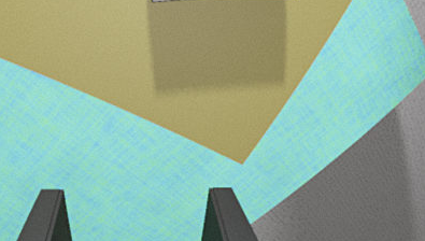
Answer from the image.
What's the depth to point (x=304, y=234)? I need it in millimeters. It's roughly 1623 millimeters from the lens.
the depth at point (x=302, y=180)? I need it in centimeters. Approximately 45.6 centimeters.
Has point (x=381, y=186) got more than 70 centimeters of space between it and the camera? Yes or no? yes
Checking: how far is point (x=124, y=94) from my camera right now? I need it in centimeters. That's 36.0 centimeters.
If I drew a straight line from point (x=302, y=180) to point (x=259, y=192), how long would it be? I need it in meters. Looks like 0.062 meters.
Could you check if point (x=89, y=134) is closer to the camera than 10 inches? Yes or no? no
